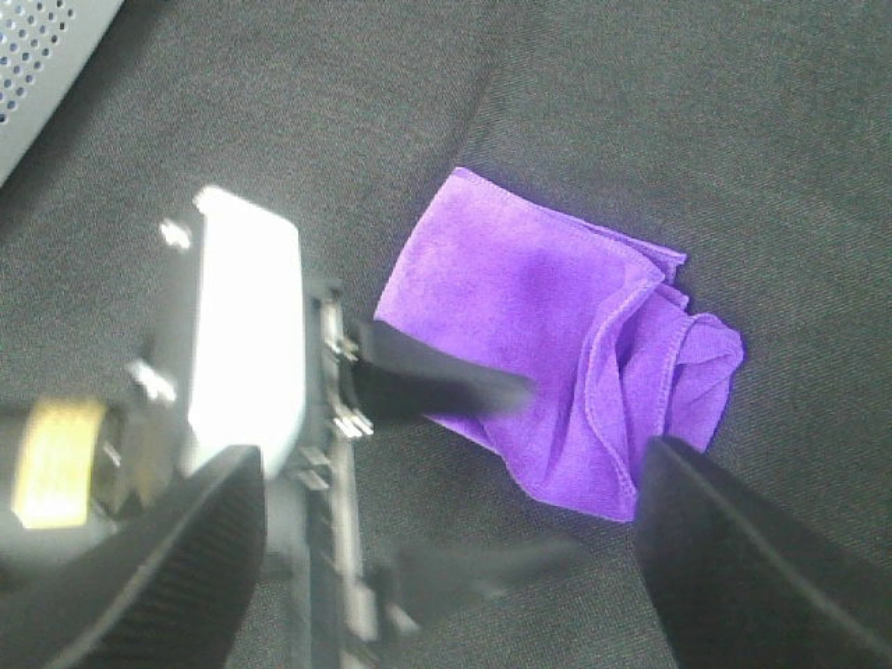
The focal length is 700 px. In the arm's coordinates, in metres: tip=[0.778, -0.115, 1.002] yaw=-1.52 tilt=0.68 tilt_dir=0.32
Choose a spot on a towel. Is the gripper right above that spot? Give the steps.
Towel: at (524, 289)
Going straight down, the gripper lands at: (542, 508)
Offset right in the picture ≈ -0.002 m
Offset up in the picture ≈ 0.114 m
Picture right, in the arm's axes = (cos(yaw), sin(yaw)) = (cos(-1.52), sin(-1.52)) = (0.051, -0.999)
Picture up, in the arm's axes = (-sin(yaw), cos(yaw)) = (0.999, 0.051)
Move = offset right × picture right + offset up × picture up = -0.002 × (0.051, -0.999) + 0.114 × (0.999, 0.051) = (0.114, 0.008) m
New position = tip + move = (0.778, -0.115) + (0.114, 0.008) = (0.892, -0.107) m
Distance to move = √(0.114² + 0.008²) = 0.114 m
Lined up (within 0.02 m)? 0.114 ≥ 0.02, so no
